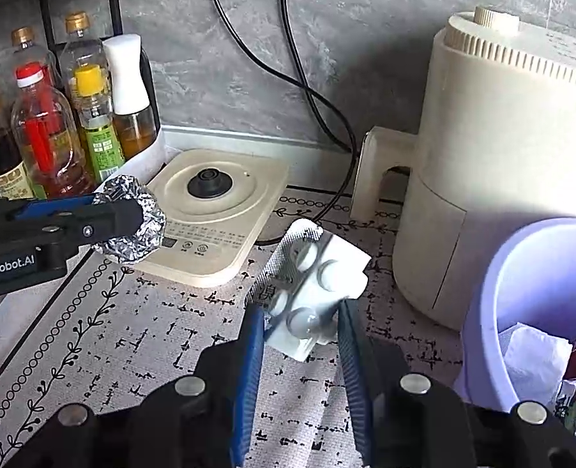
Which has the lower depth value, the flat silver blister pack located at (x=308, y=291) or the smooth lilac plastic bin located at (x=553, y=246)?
the flat silver blister pack
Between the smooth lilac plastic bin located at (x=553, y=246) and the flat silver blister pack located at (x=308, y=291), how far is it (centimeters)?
17.7 cm
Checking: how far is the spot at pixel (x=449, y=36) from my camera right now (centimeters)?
22.7 cm
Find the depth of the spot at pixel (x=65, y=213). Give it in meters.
0.143 m
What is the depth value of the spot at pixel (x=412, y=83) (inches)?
16.6 in
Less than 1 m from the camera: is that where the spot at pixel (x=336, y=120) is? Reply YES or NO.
YES
